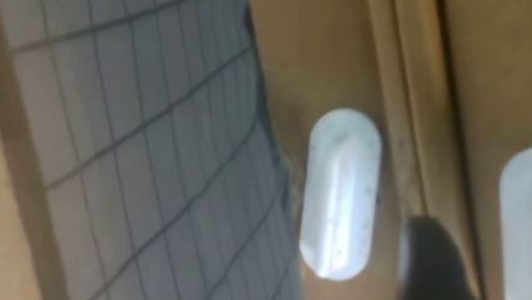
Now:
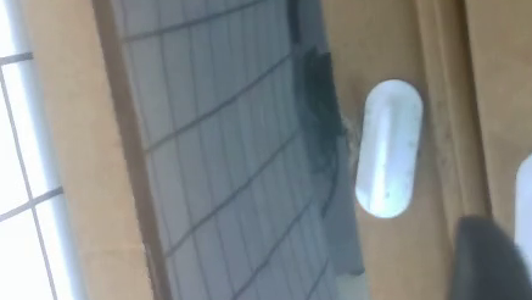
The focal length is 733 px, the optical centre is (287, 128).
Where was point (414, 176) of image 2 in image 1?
[372, 228]
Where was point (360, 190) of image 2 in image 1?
[306, 245]
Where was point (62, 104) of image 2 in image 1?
out of view
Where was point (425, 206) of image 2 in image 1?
[386, 267]
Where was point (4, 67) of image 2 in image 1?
out of view
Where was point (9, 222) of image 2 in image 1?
out of view
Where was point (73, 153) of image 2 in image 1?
out of view
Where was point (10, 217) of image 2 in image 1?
out of view
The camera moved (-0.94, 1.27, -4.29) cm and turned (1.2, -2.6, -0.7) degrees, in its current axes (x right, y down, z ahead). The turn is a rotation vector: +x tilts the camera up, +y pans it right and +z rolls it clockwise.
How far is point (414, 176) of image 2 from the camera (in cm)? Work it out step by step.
Match in image 1: (372, 228)
Lens distortion: small
With the camera's turn undone = (372, 228) rotated by (-1.2, 2.6, 0.7) degrees = (405, 246)
Shift in y = 246 - 176 = 70 px
Pixels from centre = 246 - 128 = 118 px
Depth = (focal length * move down - pixels from centre * move ahead) / shift = (733 * 1.27 - 118 * (-4.29)) / 70 = (930.91 - (-506.22)) / 70 = 1437.13 / 70 = 20.5 cm
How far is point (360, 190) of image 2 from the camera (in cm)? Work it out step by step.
Match in image 1: (306, 245)
Lens distortion: small
With the camera's turn undone = (306, 245) rotated by (-1.2, 2.6, 0.7) degrees = (338, 262)
Shift in y = 262 - 190 = 72 px
Pixels from centre = 262 - 128 = 134 px
Depth = (focal length * move down - pixels from centre * move ahead) / shift = (733 * 1.27 - 134 * (-4.29)) / 72 = (930.91 - (-574.86)) / 72 = 1505.77 / 72 = 20.9 cm
